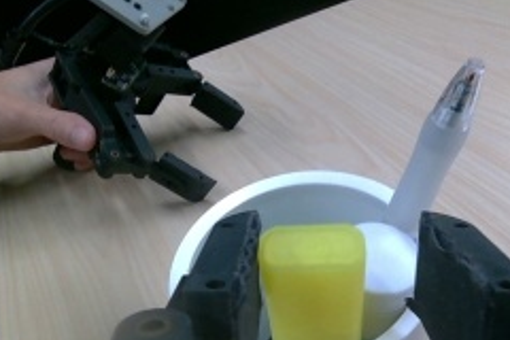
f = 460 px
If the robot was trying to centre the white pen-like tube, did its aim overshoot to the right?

no

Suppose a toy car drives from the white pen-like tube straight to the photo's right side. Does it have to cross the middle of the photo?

no

